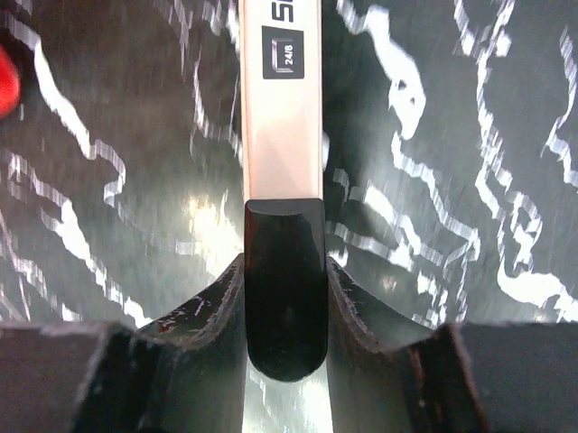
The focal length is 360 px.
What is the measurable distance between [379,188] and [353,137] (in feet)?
0.09

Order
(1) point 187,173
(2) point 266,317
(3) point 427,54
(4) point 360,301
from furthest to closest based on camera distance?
(1) point 187,173 → (3) point 427,54 → (2) point 266,317 → (4) point 360,301

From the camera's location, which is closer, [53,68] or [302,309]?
[302,309]

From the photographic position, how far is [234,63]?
15.2 centimetres

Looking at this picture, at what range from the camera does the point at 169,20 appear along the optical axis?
0.485 ft

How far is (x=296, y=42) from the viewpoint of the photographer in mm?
120

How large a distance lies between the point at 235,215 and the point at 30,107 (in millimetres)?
107

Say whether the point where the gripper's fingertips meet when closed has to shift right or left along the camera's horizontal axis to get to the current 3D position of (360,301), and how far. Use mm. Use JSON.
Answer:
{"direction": "right", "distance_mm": 20}

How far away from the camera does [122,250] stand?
186mm

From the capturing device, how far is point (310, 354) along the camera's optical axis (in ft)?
0.39

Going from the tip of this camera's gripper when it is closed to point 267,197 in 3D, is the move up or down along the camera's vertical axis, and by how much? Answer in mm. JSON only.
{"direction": "up", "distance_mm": 27}

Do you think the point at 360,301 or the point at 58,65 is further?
the point at 58,65

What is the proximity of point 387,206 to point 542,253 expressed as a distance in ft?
0.27

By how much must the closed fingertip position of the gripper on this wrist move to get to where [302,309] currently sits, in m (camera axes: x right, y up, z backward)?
(0.005, -0.010, 0.032)

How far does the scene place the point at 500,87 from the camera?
0.15 metres

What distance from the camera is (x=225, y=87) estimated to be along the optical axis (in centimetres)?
15.6

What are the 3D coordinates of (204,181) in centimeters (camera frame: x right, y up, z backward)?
(-4.2, 1.9, -17.1)

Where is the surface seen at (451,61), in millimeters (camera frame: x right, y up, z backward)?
(67, 67, -147)

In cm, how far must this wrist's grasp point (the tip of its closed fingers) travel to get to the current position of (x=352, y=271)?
4.7

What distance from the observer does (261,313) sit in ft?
0.38

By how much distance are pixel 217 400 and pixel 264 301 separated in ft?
0.13

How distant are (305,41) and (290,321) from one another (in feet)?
0.31

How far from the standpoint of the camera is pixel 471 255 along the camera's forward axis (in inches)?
6.94

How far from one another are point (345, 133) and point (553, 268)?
12.6 centimetres

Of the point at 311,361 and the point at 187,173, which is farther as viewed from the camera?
the point at 187,173

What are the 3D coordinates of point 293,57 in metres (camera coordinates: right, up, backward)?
(0.000, 0.056, -0.120)

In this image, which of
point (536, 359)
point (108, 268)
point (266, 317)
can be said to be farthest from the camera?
point (108, 268)
